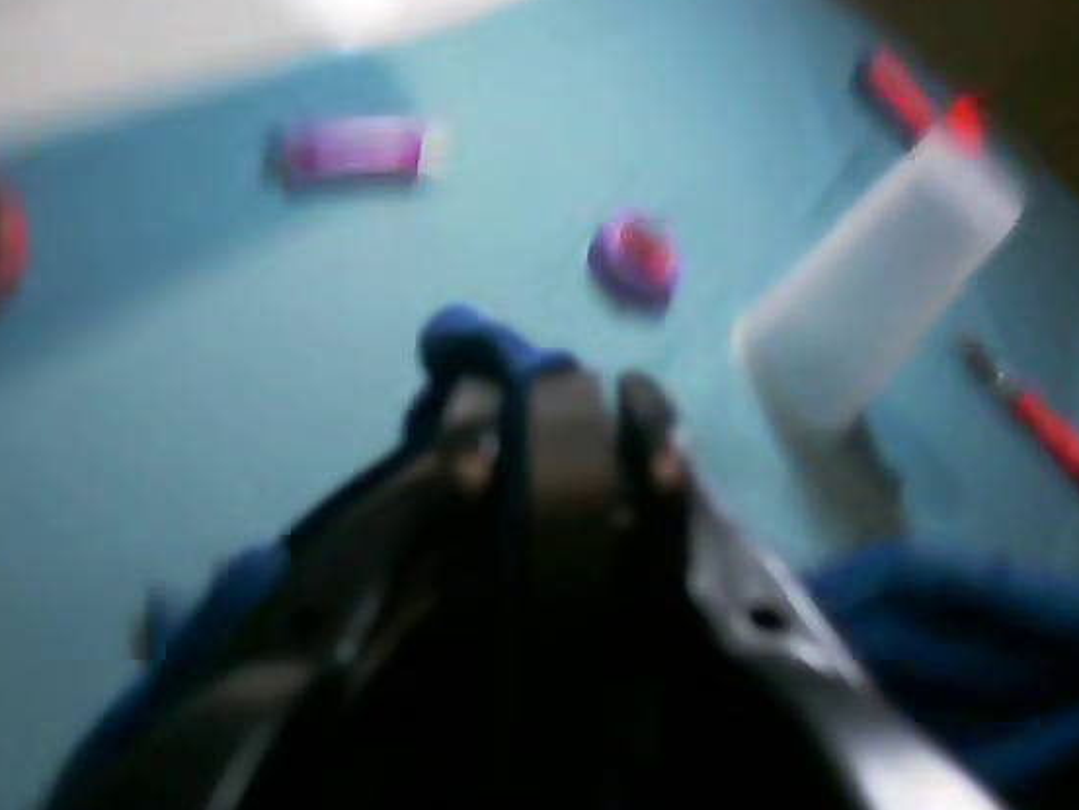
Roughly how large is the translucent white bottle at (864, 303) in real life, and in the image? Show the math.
True size ≈ 16.2 cm
Edge pixels: (764, 405), (1000, 166)
Size in pixels = sqrt((1000 - 764)^2 + (405 - 166)^2) = 336 px
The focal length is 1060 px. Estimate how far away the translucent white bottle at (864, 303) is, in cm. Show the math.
Distance from the camera = focal length * true size / size in pixels = 1060 * 16.2 / 336 = 51.1 cm
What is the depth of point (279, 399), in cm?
39.4
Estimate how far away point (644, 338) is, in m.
0.528
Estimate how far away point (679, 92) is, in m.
0.706
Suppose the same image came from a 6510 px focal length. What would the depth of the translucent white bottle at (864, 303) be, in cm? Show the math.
Distance from the camera = focal length * true size / size in pixels = 6510 * 16.2 / 336 = 313.9 cm
